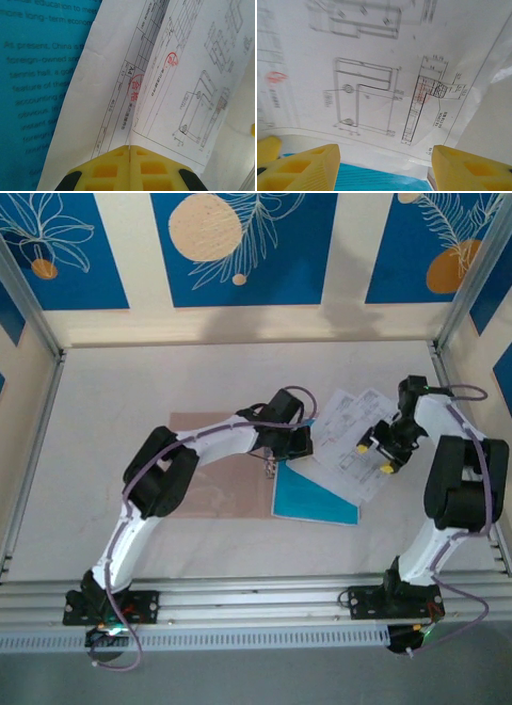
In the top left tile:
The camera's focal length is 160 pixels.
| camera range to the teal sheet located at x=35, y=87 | 7.6 centimetres |
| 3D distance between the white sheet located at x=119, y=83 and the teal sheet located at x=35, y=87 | 4.9 centimetres |
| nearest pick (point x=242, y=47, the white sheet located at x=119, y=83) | the white sheet located at x=119, y=83 |
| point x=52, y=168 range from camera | 8.7 centimetres |
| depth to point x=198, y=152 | 19.9 centimetres |
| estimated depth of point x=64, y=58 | 8.2 centimetres |
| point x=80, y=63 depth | 8.7 centimetres |
